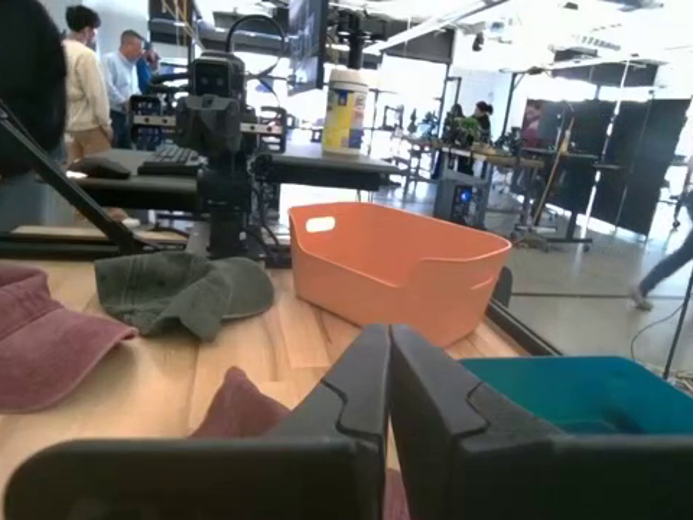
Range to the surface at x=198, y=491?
0.1 feet
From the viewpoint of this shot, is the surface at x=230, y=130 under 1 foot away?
nope
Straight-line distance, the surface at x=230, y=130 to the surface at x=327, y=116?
2.3 feet
